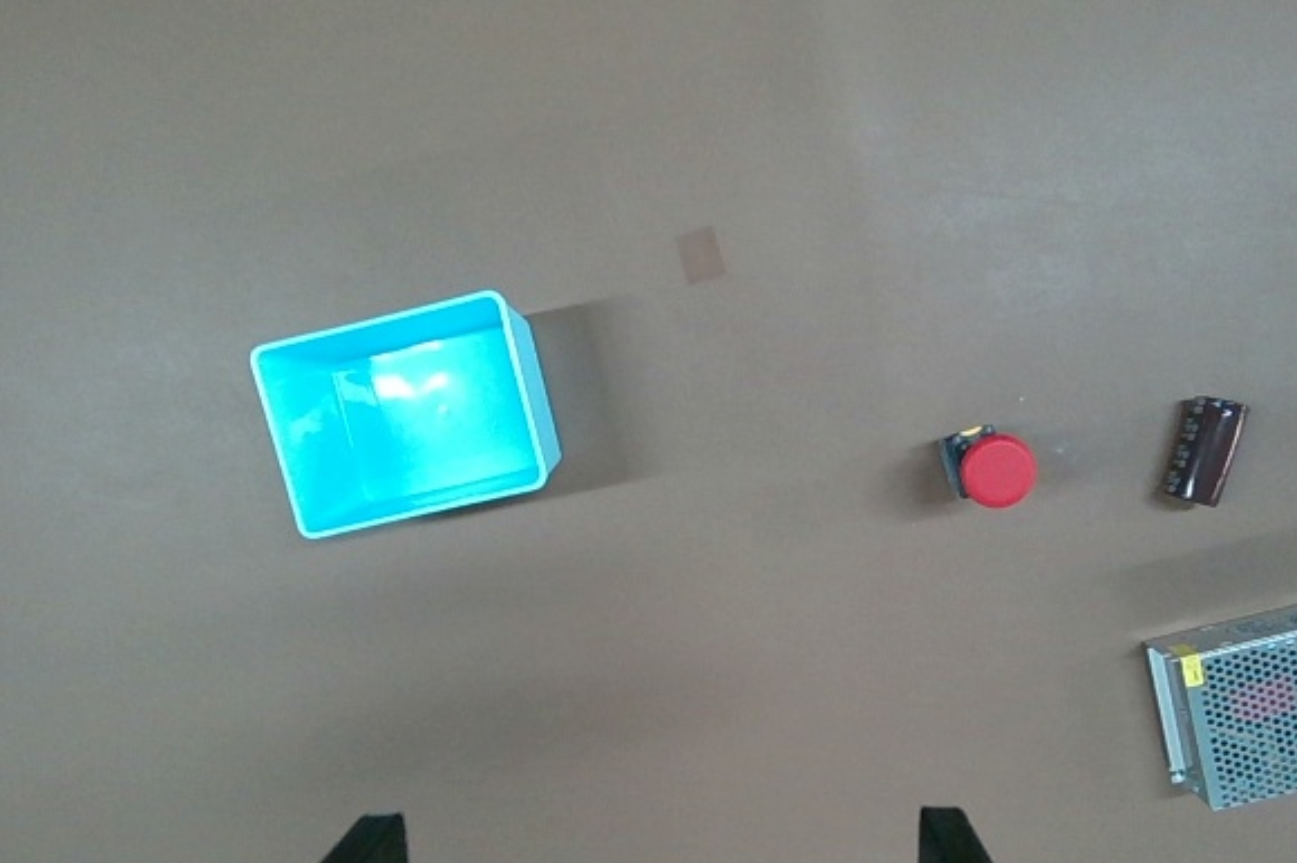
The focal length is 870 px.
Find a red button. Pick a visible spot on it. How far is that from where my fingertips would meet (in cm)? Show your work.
Where the fingertips would meet: pixel (668, 831), depth ~ 16.4 cm
Red button: pixel (996, 470), depth ~ 45.0 cm
Forward = object depth - fingertip depth = 45.0 - 16.4 = 28.6 cm
Right of the fingertips ~ 15.2 cm
Down from the fingertips ~ -8.0 cm
Total distance = sqrt(forward**2 + right**2 + down**2) = sqrt(28.6**2 + 15.2**2 + (-8.0)**2) = 33.4 cm
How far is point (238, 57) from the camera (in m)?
0.512
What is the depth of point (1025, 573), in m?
0.536
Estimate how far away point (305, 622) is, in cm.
55.9
